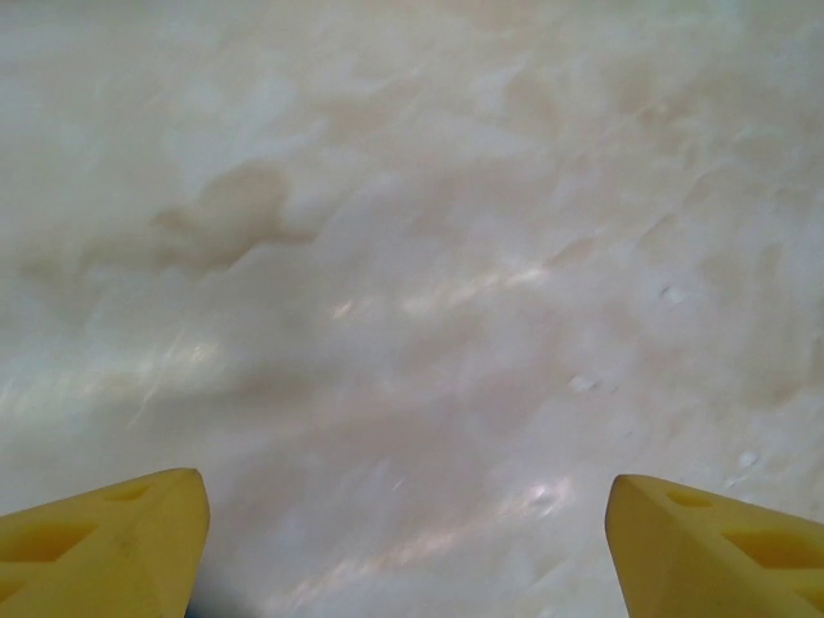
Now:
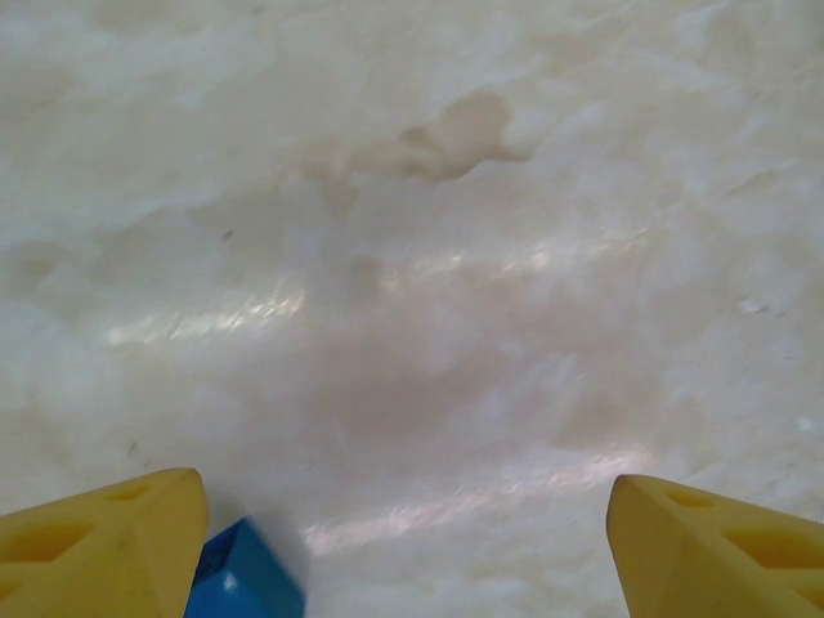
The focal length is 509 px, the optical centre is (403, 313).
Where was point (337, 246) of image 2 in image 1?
[75, 358]
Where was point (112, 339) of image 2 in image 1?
out of view
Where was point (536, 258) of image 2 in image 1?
[331, 353]
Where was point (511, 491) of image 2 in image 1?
out of view
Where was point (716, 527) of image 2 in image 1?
on the gripper
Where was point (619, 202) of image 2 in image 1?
[425, 281]
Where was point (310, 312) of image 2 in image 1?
[42, 443]
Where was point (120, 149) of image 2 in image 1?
out of view
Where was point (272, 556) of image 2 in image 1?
out of view
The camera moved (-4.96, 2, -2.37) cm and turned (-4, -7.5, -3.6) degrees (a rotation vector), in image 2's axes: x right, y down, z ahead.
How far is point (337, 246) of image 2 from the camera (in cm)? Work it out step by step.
Same point in image 1: (75, 358)
Lens distortion: small
Without the rotation = (75, 358) rotated by (4, 7.5, 3.6) degrees = (162, 303)
Disparity in x = 162 - 337 = -175 px
Pixels from centre = 162 - 403 = -241 px
Depth = (focal length * move right - pixels from centre * move ahead) / disparity = (509 * (-4.96) - (-241) * (-2.37)) / (-175) = (-2524.64 - 571.17) / (-175) = -3095.81 / (-175) = 17.7 cm
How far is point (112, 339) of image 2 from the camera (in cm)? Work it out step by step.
Same point in image 1: out of view, so can't triangulate
Depth by eye ~ 16.7 cm
